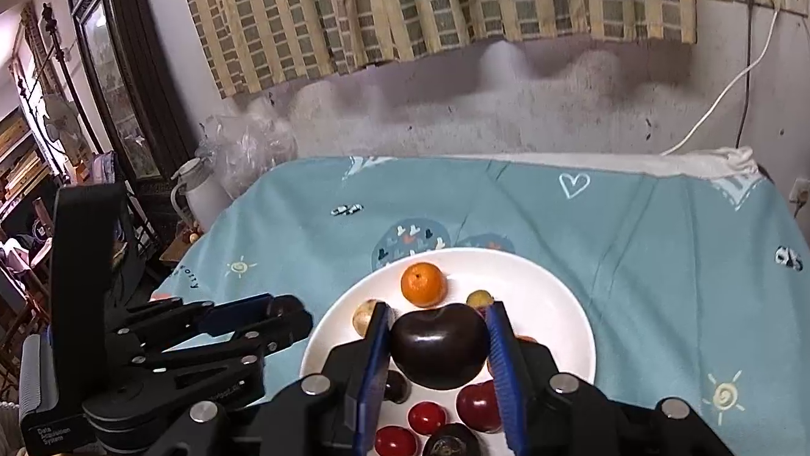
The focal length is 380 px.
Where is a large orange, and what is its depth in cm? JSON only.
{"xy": [422, 281], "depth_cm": 36.3}
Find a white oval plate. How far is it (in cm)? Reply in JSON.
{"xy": [544, 311], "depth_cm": 32.6}
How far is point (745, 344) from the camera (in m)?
0.237
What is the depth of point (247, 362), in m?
0.137
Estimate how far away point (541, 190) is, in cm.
48.2
